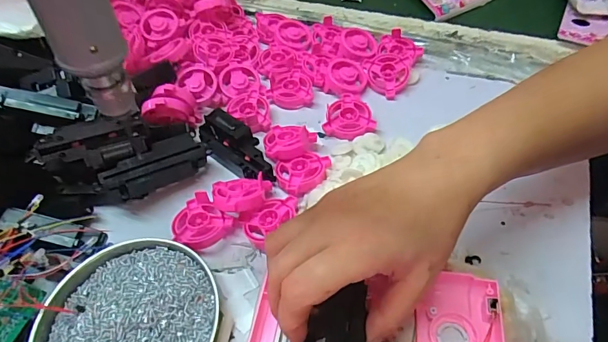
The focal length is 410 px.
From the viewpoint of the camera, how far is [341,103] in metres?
0.45

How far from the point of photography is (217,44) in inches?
19.69

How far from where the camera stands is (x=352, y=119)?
435 mm

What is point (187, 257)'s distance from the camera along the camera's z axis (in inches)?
13.27

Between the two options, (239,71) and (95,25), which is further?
(239,71)

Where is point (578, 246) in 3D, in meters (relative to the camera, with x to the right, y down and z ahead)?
(0.229, 0.063, 0.343)

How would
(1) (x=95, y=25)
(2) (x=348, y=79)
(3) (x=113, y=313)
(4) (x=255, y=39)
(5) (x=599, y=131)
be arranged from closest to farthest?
(1) (x=95, y=25)
(5) (x=599, y=131)
(3) (x=113, y=313)
(2) (x=348, y=79)
(4) (x=255, y=39)

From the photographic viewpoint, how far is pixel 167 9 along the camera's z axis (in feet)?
1.74

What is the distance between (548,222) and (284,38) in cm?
35.9

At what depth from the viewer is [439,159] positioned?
0.25 meters

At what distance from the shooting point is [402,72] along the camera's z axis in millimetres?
473

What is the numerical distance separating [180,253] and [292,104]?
214 millimetres

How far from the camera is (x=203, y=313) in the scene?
314 mm

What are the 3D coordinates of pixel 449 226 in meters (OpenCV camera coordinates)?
(0.083, 0.032, 0.234)

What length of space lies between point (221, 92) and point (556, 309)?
14.99 inches

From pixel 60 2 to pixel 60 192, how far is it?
257mm

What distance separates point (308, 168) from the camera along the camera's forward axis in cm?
39.4

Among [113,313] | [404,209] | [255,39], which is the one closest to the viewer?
[404,209]

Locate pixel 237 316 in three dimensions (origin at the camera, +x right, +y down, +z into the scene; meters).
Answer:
(-0.053, 0.115, 0.323)

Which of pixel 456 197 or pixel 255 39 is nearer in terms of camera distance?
pixel 456 197

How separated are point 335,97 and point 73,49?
1.026 feet

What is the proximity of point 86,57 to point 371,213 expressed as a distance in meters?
0.17

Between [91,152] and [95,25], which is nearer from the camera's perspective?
[95,25]
